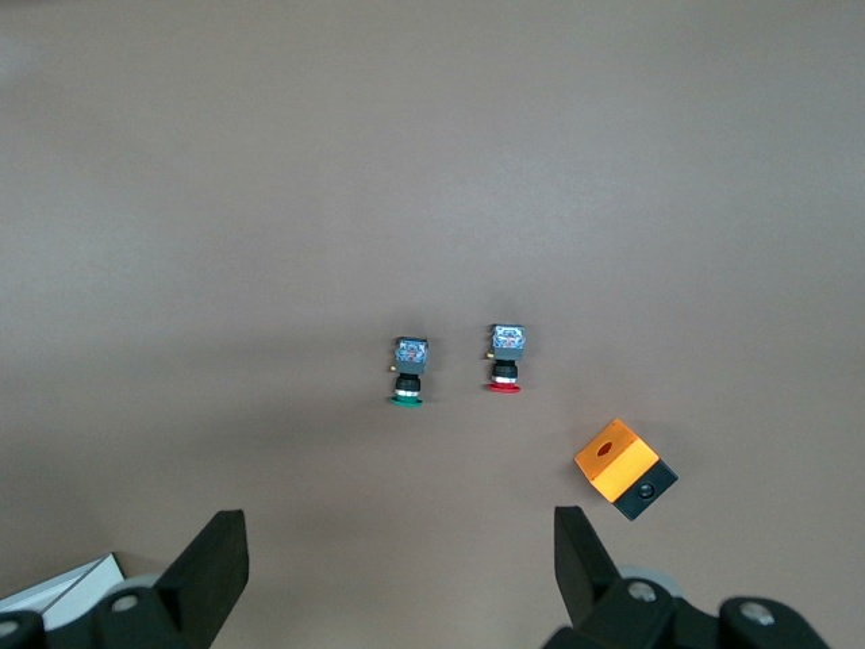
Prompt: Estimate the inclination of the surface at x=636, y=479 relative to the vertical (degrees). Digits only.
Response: 87

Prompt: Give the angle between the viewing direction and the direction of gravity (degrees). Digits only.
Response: 7

